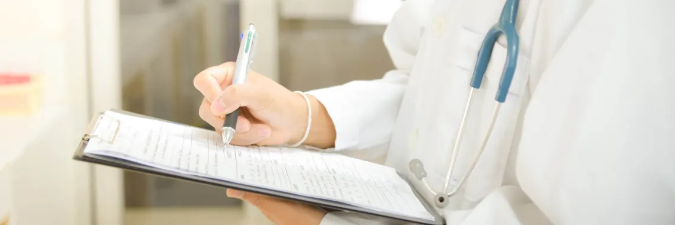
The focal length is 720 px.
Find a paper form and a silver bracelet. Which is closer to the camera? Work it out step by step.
Paper form: at (257, 163), depth ≈ 57.7 cm
Silver bracelet: at (308, 119), depth ≈ 69.0 cm
Compare the depths: 57.7 < 69.0
Closer to the camera: paper form
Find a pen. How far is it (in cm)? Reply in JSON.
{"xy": [240, 77], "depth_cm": 64.3}
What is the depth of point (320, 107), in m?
0.716
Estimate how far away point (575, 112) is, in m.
0.481
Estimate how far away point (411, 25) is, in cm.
75.6
